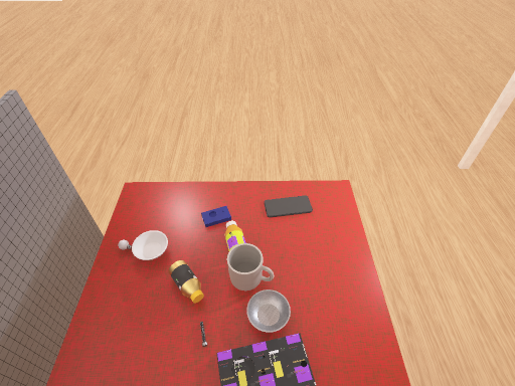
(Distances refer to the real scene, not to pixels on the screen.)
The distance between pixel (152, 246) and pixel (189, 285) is 0.195 meters.
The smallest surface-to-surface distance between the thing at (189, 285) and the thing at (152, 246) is 0.056 meters.
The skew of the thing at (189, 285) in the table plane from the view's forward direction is 38 degrees.
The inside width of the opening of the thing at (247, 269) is 0.078 meters.
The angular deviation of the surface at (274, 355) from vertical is 90 degrees.
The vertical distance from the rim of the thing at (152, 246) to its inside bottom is 0.024 meters.
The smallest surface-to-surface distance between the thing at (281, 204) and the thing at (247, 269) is 0.165 meters.
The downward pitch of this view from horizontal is 47 degrees.
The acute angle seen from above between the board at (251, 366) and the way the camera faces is 77 degrees.
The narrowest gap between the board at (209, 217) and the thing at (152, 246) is 0.114 meters.
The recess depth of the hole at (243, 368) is 0.005 meters.
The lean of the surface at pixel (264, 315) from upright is 90 degrees.
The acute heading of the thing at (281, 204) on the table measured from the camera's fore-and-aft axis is 81 degrees.
